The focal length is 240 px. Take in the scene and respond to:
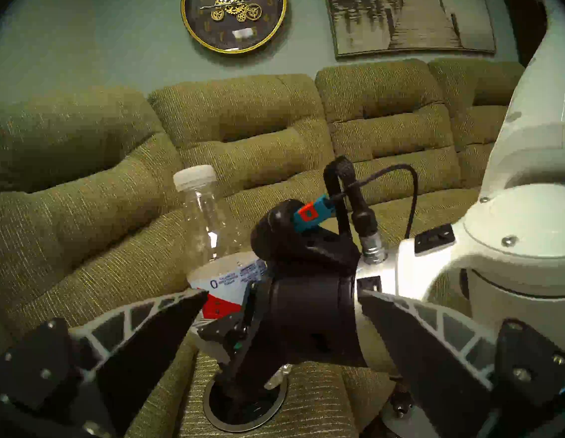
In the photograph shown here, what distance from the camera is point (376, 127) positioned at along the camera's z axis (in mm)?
1069

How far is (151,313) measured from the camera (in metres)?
0.080

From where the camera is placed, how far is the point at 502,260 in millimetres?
78

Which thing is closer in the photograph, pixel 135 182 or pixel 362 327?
pixel 362 327

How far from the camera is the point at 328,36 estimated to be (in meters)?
1.300

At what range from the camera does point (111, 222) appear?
1.876 feet

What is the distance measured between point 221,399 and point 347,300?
0.859 feet

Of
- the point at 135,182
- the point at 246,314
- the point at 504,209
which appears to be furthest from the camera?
the point at 135,182

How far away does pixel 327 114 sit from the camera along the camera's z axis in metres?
1.073

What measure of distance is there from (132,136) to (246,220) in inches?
17.99

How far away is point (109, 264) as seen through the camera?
0.537m

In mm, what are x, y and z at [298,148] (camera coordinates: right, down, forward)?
(66, -295, 999)

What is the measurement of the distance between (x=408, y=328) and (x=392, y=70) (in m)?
1.296

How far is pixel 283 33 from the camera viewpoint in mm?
1289

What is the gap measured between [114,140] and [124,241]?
299 mm

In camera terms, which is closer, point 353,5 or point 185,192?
point 185,192

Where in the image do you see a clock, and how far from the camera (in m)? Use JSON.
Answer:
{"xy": [233, 14], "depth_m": 1.206}

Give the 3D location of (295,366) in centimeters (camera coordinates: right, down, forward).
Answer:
(1.7, 18.8, 29.2)
